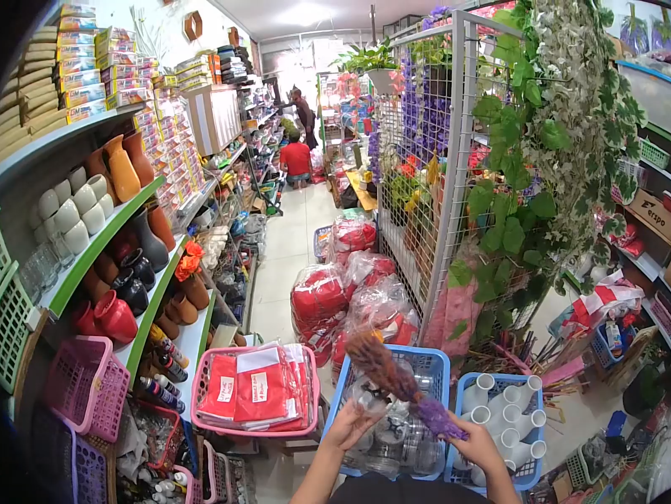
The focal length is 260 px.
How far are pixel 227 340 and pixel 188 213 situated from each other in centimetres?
81.5

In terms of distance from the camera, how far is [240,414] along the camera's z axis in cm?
63.5

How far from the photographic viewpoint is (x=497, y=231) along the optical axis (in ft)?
1.988

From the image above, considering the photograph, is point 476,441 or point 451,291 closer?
point 476,441

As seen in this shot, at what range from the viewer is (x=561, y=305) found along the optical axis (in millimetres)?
1485

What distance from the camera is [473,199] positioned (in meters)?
0.575

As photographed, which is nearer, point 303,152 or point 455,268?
point 455,268

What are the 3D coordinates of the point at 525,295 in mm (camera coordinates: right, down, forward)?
(752, 180, 810)

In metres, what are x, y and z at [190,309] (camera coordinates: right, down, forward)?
(-0.788, 0.303, 1.204)

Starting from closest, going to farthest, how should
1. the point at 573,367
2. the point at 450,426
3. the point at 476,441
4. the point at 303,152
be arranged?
the point at 476,441
the point at 450,426
the point at 573,367
the point at 303,152

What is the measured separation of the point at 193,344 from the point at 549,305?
2.559 meters

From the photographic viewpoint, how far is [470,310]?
735mm

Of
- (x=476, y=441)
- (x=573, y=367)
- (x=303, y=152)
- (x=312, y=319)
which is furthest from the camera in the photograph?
(x=303, y=152)

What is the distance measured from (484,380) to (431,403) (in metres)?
0.354

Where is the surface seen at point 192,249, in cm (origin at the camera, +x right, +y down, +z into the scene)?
(-73.5, -1.3, 116.8)

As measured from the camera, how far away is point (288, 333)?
6.419ft

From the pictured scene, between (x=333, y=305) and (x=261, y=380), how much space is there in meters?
0.836

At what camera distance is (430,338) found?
96.1 centimetres

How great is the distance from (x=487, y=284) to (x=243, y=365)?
84.2 cm

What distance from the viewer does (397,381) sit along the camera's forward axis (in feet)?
1.385

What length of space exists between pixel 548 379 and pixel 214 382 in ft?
4.640

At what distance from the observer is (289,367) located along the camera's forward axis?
75.4 centimetres

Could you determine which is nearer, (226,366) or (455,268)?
(455,268)
